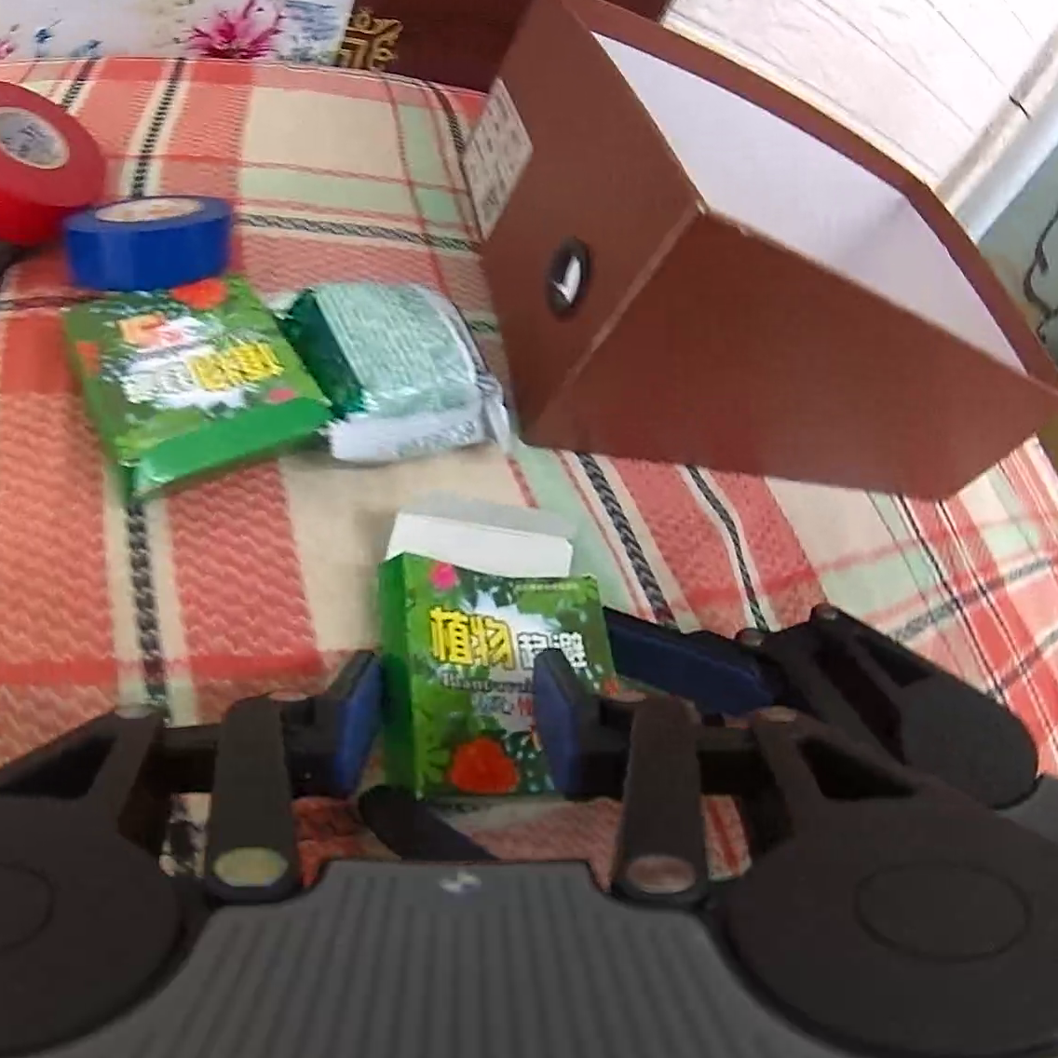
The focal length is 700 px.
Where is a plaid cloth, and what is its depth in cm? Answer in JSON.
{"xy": [7, 606], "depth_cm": 13.5}
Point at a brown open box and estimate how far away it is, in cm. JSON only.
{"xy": [752, 355], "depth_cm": 19.4}
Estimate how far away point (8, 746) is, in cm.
12.0
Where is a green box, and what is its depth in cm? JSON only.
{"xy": [473, 653], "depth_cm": 15.2}
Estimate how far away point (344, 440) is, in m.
0.177
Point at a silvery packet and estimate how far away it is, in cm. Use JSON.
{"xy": [408, 373], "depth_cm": 18.6}
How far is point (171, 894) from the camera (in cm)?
5.5
